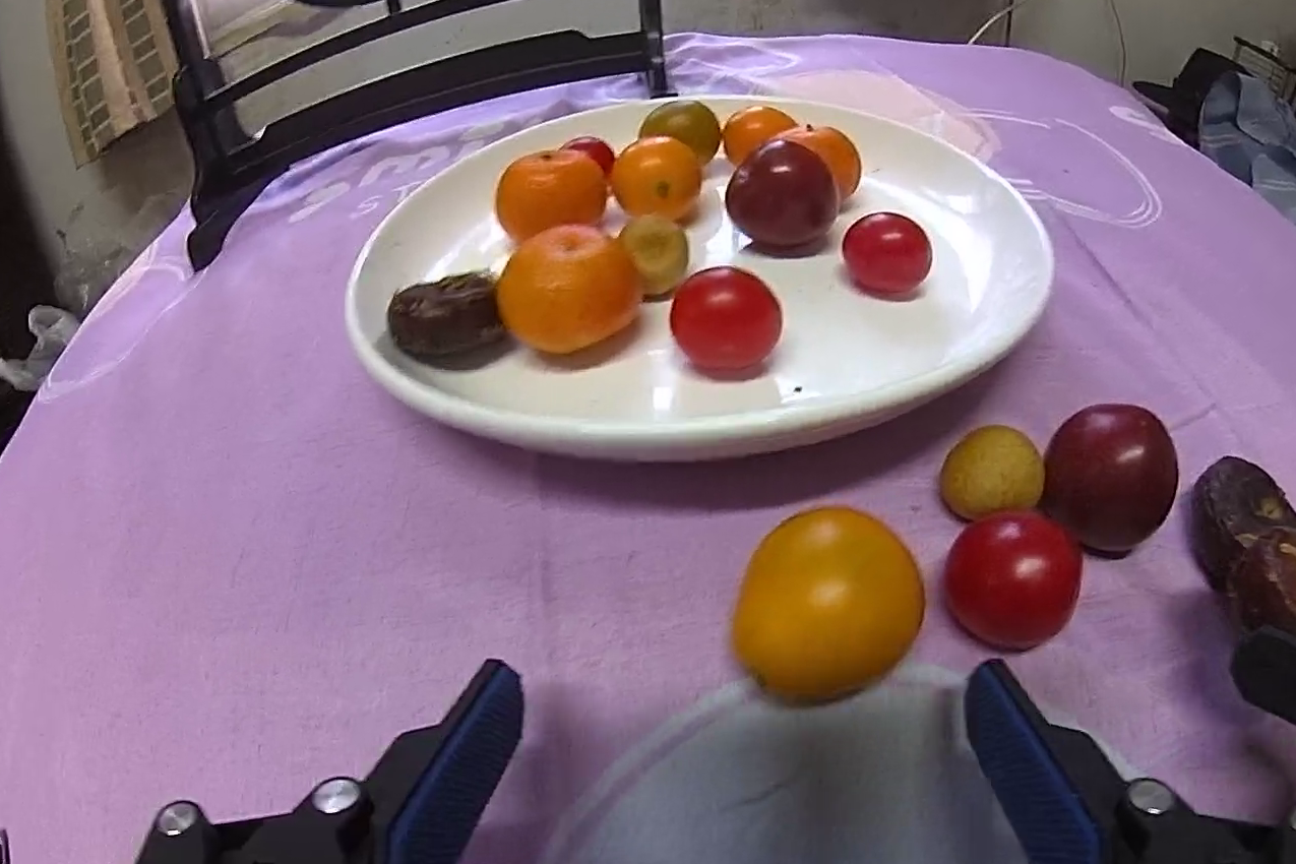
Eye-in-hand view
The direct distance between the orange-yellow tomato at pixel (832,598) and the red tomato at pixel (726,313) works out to 8.8cm.
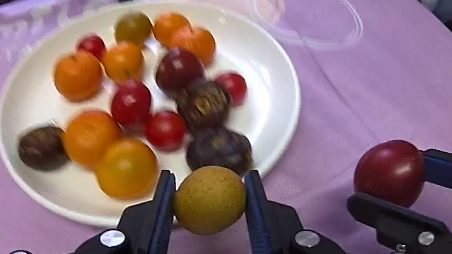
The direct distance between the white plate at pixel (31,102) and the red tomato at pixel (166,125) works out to 13.9cm.
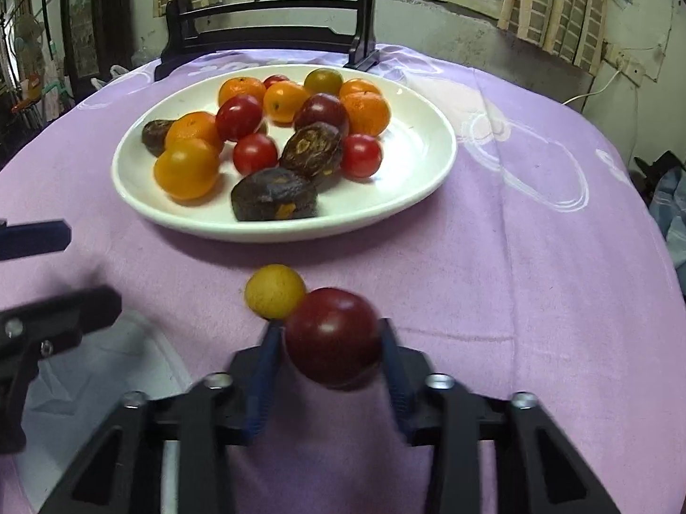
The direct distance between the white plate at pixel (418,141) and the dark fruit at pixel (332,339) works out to 17.6cm.
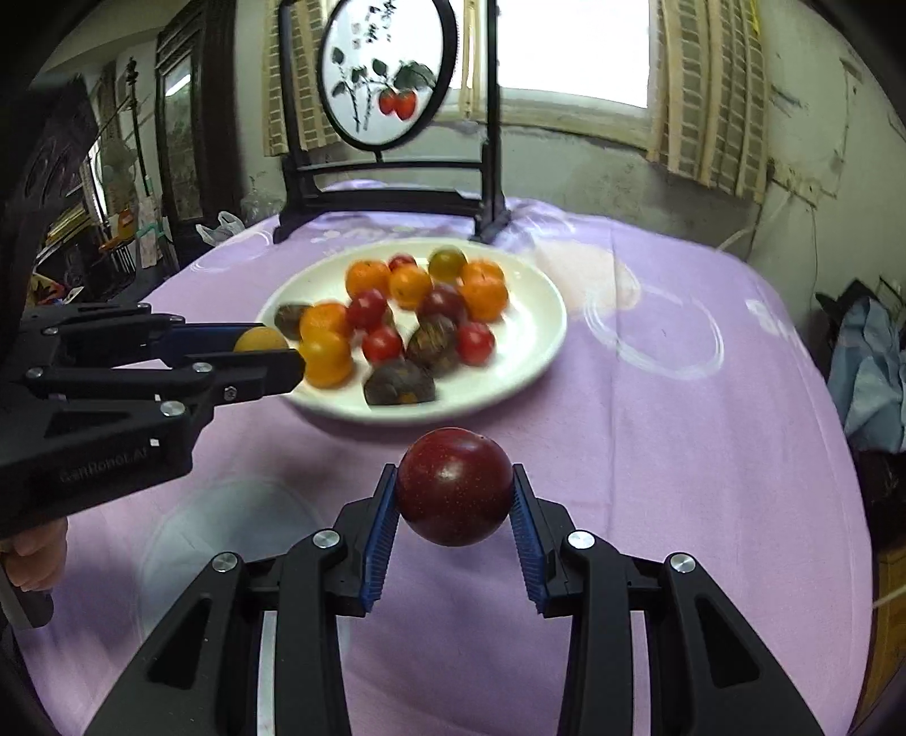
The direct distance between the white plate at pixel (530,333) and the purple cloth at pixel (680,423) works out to 13.7cm.
